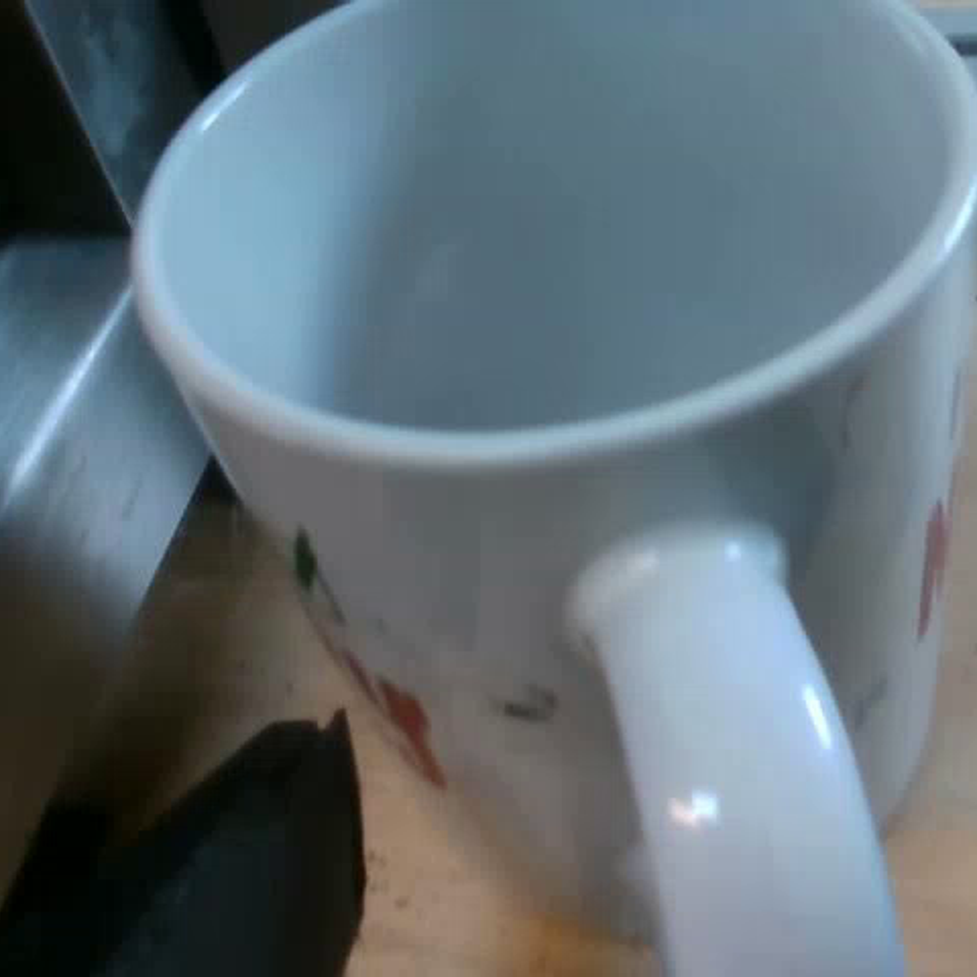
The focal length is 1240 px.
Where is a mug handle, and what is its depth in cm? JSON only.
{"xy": [725, 713], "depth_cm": 9.4}
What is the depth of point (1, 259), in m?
0.19
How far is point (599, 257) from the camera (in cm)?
17.2
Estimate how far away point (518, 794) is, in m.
0.14
